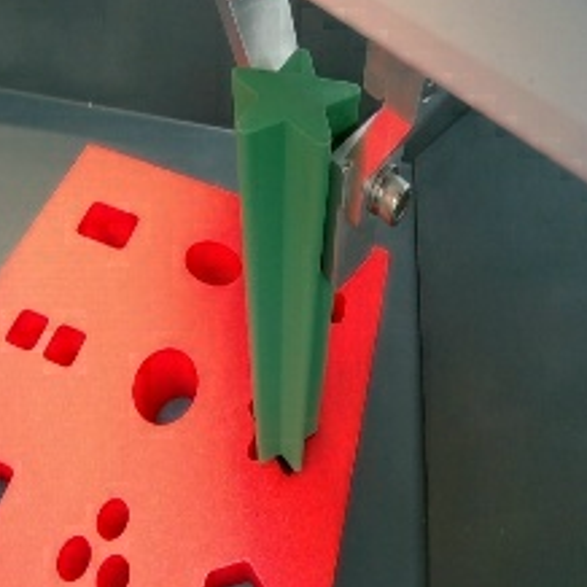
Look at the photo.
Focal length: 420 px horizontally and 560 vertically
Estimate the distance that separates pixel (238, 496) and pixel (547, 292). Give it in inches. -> 8.0 in
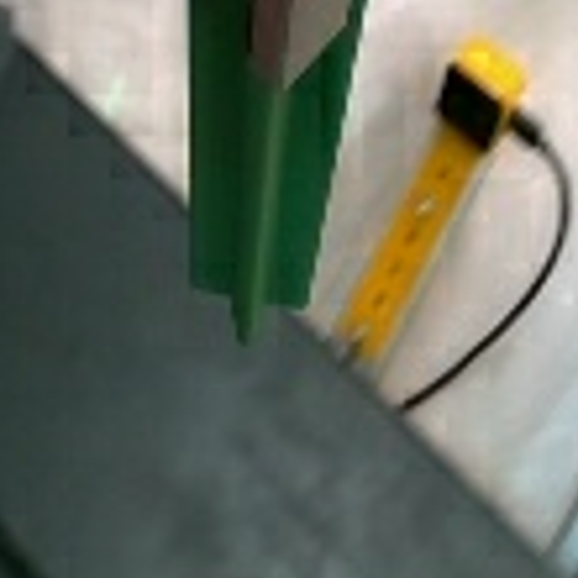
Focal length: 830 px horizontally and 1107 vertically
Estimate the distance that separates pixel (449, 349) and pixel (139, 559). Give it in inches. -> 10.4 in
